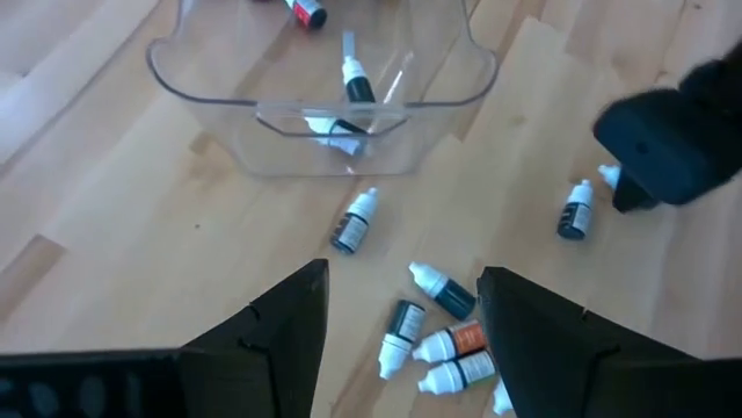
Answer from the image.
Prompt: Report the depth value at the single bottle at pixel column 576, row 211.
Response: 0.286m

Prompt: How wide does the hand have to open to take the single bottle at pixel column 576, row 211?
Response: 0.020m

